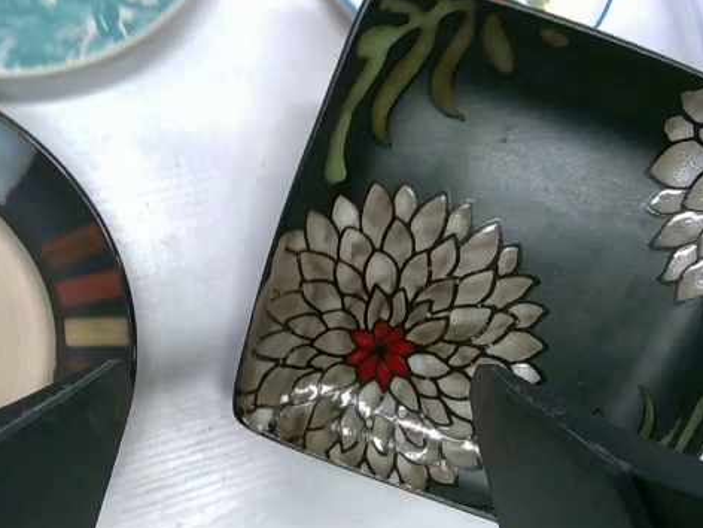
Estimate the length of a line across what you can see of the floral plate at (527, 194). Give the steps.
True span ≈ 18.7 cm
Edges: (452, 503), (617, 43)
Apparent span = √((617 − 452)² + (503 − 43)²) = 489 px
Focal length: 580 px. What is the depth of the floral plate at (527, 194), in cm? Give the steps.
Distance = focal length × true span / apparent span = 580 × 18.7 / 489 = 22.2 cm
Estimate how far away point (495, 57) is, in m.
0.194
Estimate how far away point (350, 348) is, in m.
0.241
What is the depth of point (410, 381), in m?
0.243
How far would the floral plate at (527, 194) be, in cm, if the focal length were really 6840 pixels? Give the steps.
Distance = focal length × true span / apparent span = 6840 × 18.7 / 489 = 261.6 cm
